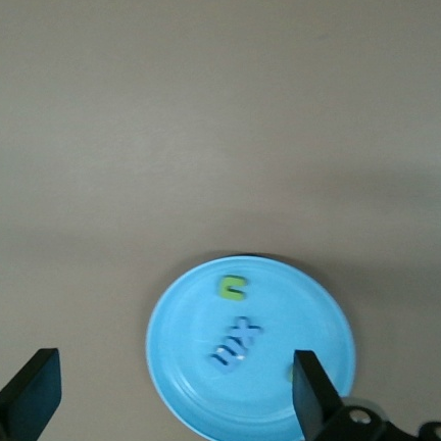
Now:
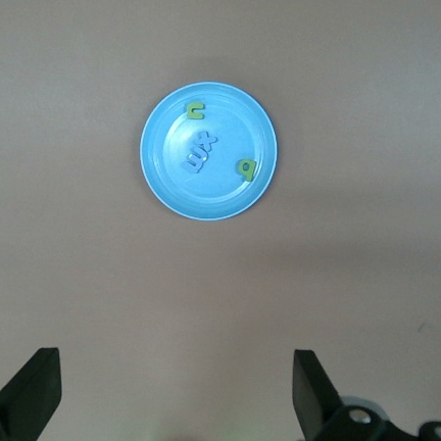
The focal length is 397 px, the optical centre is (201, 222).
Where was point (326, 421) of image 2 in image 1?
on the gripper
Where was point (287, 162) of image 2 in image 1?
[367, 376]
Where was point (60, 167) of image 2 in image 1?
[41, 335]
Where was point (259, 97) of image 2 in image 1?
[332, 277]
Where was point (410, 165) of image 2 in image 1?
out of view
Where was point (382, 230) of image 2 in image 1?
out of view
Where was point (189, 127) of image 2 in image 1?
[221, 308]
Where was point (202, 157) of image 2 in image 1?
[237, 355]
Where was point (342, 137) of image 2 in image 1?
out of view
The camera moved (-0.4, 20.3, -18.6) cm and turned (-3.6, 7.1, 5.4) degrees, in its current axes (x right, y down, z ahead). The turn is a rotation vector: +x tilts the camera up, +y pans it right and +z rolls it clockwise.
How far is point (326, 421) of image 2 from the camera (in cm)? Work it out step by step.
Same point in image 1: it moves with the camera, so can't triangulate
Depth by eye: about 11.2 cm
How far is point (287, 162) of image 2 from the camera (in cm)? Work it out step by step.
Same point in image 1: (367, 376)
Lens distortion: small
Without the rotation = (367, 376) rotated by (3.6, -7.1, -5.4) degrees = (321, 329)
Shift in y = 329 - 162 = 167 px
Pixels from centre = 329 - 222 = 107 px
Depth = (focal length * move down - pixels from centre * move ahead) / shift = (397 * 20.3 - 107 * (-18.6)) / 167 = (8059.1 - (-1990.2)) / 167 = 10049.3 / 167 = 60.2 cm
